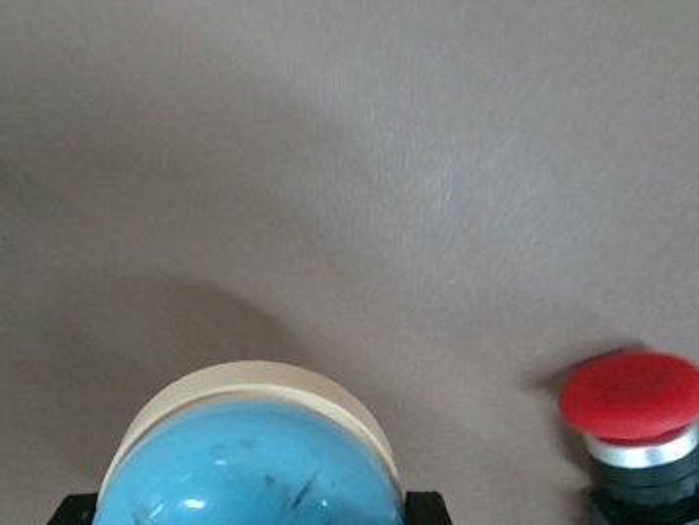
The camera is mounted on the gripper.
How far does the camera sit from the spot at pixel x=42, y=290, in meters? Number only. 0.202
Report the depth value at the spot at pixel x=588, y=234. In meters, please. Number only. 0.217
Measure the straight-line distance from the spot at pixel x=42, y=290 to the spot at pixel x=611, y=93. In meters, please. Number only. 0.165
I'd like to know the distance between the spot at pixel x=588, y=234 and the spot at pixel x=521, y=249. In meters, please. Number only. 0.019
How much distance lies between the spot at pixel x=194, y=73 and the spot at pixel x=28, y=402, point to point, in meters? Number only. 0.102
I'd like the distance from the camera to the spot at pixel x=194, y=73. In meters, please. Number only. 0.197
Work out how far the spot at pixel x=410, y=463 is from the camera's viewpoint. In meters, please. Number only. 0.223
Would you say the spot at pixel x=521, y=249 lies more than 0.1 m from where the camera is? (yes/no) yes
